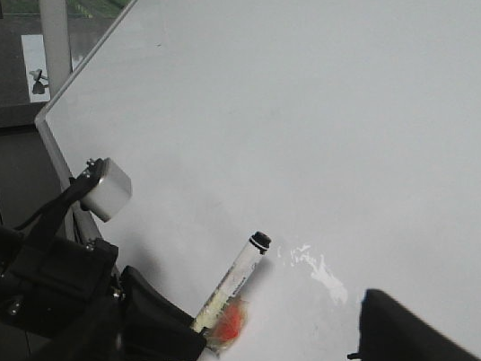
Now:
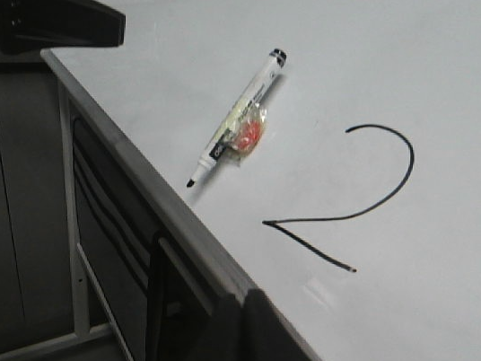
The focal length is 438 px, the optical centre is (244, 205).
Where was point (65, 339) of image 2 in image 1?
out of view
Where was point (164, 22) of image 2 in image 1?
[149, 131]
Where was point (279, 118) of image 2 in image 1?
[262, 315]
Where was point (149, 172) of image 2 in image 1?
hidden
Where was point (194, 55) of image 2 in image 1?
[177, 187]
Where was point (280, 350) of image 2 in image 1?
on the gripper
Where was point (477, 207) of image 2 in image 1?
out of view
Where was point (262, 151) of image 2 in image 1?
[242, 354]
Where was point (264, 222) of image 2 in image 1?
out of view
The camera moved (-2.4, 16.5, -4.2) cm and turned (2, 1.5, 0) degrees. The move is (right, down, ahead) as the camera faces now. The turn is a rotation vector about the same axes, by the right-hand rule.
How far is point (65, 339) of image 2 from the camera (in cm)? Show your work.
Same point in image 1: out of view, so can't triangulate
Depth by eye ≈ 124.3 cm
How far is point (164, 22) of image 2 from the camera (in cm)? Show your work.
Same point in image 1: (149, 131)
Lens distortion: small
Corrected for the turn = (149, 131) rotated by (-2, -1.5, 0) degrees = (137, 146)
Shift in y = 146 - 22 = 124 px
Pixels from centre = 146 - 205 = -59 px
Depth = (focal length × move down - pixels from centre × move ahead) / shift = (438 × 16.5 - (-59) × (-4.2)) / 124 = (7227 - 247.8) / 124 = 6979.2 / 124 = 56.3 cm
